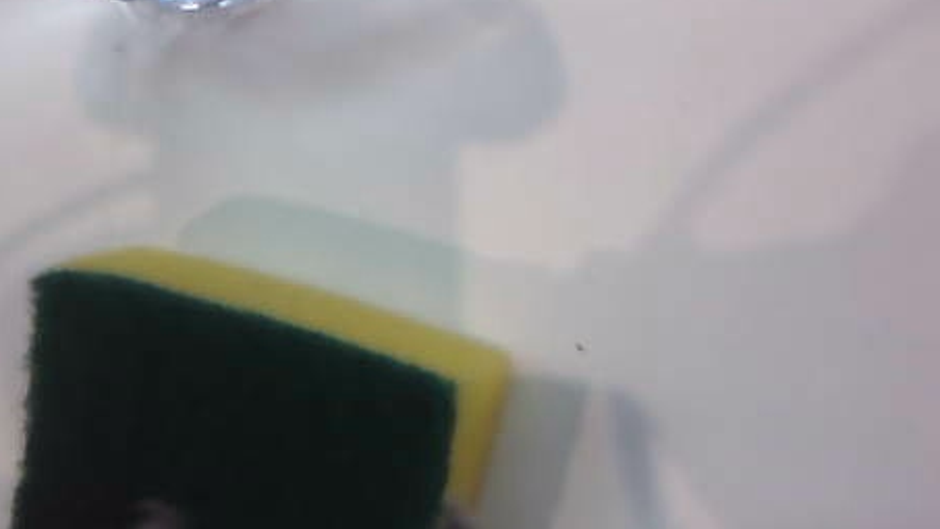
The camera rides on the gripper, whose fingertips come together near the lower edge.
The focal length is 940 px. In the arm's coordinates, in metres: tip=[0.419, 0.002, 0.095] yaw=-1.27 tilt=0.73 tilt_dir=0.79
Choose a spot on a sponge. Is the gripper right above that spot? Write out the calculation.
Sponge: pixel (250, 465)
Where the gripper would land: (433, 448)
Offset right in the picture ≈ -0.027 m
Offset up in the picture ≈ -0.005 m
Picture right, in the arm's axes = (cos(yaw), sin(yaw)) = (cos(-1.27), sin(-1.27)) = (0.296, -0.955)
Picture up, in the arm's axes = (-sin(yaw), cos(yaw)) = (0.955, 0.296)
Move = offset right × picture right + offset up × picture up = -0.027 × (0.296, -0.955) + (-0.005) × (0.955, 0.296) = (-0.013, 0.024) m
Goal = tip + move = (0.419, 0.002) + (-0.013, 0.024) = (0.406, 0.026) m
Length of the move = √((-0.013)² + 0.024²) = 0.027 m
Lined up (within 0.02 m)? 0.027 ≥ 0.02, so no
